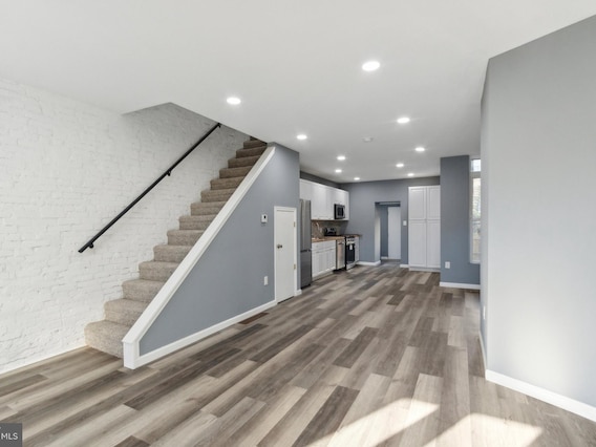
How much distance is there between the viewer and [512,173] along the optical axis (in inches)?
102

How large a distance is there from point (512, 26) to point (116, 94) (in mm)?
3510

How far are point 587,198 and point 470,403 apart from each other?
5.56ft

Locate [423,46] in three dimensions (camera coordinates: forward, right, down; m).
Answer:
(2.41, 0.95, -1.35)

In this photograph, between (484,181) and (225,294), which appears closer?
(484,181)

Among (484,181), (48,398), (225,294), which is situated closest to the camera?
(48,398)

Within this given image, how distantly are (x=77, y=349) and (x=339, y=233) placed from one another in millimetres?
7687

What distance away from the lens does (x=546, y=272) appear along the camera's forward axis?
241cm

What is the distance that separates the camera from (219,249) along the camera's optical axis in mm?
3972

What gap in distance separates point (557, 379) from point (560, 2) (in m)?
2.56

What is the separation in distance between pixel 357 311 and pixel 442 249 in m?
2.87

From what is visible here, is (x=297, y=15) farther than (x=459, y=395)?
No

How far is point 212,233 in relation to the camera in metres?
3.81

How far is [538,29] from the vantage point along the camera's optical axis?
2269 mm

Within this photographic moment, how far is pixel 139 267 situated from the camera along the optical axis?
396 centimetres

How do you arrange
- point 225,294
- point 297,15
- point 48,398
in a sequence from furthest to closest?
point 225,294
point 48,398
point 297,15

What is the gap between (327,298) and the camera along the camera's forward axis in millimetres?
5621

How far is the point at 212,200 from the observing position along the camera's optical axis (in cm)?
498

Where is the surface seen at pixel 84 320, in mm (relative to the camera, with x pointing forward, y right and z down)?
(3363, -2390, 1084)

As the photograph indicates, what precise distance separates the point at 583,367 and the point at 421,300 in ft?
10.7

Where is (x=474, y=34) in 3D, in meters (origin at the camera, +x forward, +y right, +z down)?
(2.28, 1.27, -1.36)

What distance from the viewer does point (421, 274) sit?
812cm

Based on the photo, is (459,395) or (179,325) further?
(179,325)
